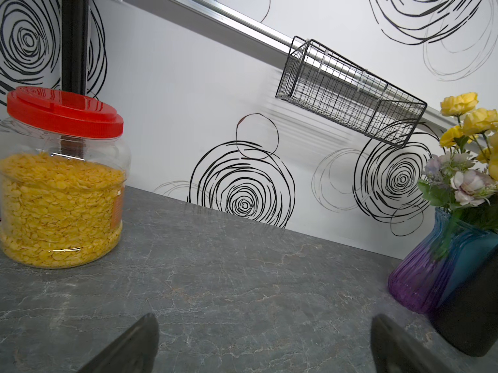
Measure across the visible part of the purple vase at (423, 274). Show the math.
Actual size ≈ 21.8 cm
Edge pixels: (403, 305), (460, 221)
Size in pixels = √((460 − 403)² + (305 − 221)²) = 102 px
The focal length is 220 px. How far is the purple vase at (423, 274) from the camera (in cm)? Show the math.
Distance = focal length × actual size / size in pixels = 220 × 21.8 / 102 = 47.0 cm
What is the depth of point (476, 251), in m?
0.464
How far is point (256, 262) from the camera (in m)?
0.462
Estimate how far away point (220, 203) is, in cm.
64.3
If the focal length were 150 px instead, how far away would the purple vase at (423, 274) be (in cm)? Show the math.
Distance = focal length × actual size / size in pixels = 150 × 21.8 / 102 = 32.1 cm
